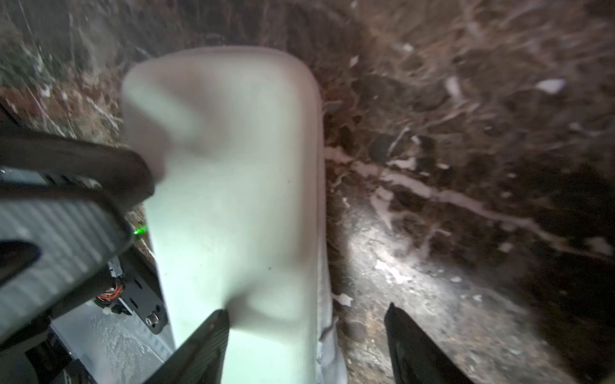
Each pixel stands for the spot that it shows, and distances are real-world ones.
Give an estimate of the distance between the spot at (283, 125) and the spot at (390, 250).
8.4 centimetres
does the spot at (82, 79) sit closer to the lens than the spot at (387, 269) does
No
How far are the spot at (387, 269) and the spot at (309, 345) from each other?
5.4 centimetres
